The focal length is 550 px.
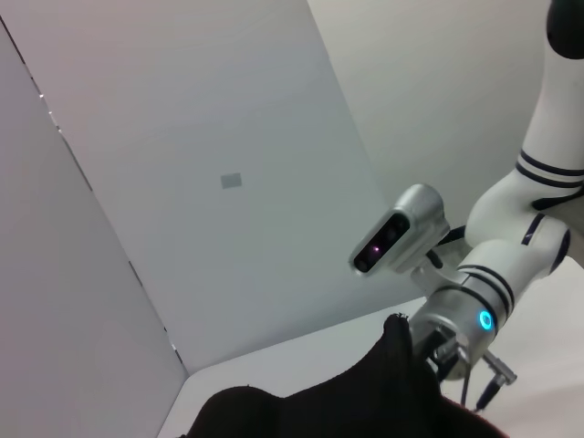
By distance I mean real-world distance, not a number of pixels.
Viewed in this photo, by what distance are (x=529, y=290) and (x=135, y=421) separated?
0.540m

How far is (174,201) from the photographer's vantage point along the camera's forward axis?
84.5cm

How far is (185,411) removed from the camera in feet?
2.637

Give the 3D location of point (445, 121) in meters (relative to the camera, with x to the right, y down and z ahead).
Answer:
(0.271, -0.170, 0.948)

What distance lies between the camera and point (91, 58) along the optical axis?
0.795 m

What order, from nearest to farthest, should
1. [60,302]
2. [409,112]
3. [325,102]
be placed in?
[60,302] < [325,102] < [409,112]

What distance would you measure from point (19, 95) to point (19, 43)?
88 millimetres

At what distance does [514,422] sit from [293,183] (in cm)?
44.1

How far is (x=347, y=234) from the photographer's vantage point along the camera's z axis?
843 mm

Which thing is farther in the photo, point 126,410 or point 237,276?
point 237,276

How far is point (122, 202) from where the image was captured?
2.788 ft

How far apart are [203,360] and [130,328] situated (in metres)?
0.156

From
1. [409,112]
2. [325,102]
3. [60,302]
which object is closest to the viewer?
[60,302]

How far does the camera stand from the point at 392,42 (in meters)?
0.911

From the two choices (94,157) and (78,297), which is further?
(94,157)

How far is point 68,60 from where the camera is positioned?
0.798m

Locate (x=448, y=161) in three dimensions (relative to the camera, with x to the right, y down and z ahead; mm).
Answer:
(282, -106, 970)

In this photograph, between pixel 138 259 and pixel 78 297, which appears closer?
pixel 78 297

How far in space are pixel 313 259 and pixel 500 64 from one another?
0.443 meters

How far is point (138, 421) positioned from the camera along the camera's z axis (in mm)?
749

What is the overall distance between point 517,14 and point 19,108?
2.463 ft

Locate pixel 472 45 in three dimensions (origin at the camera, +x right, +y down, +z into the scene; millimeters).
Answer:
(301, -286, 906)

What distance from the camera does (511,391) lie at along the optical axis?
1.816ft
